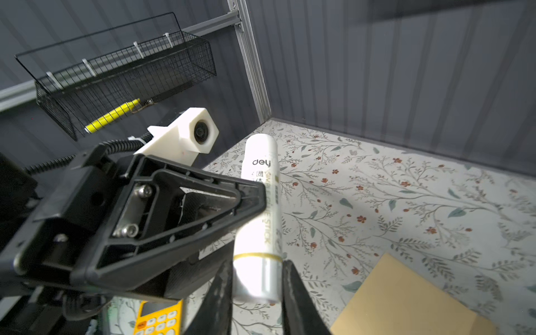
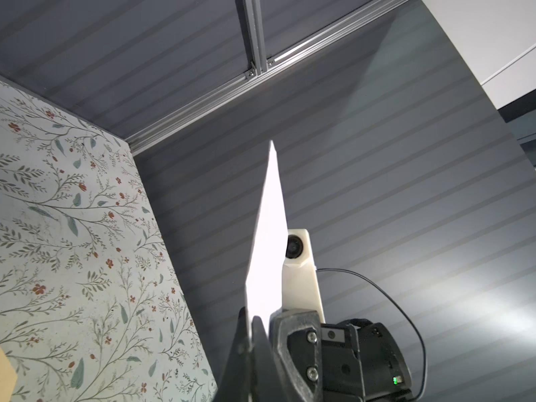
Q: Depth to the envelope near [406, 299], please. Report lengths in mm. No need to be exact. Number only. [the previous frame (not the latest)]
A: 270
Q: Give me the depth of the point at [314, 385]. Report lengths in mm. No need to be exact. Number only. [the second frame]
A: 151
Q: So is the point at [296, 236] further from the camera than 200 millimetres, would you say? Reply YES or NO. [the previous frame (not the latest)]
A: YES
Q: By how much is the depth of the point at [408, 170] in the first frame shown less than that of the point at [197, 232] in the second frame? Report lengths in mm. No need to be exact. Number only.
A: 220
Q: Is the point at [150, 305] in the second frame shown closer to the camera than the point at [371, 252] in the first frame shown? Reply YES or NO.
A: NO
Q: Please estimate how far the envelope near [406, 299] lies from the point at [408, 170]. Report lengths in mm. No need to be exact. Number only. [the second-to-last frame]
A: 268
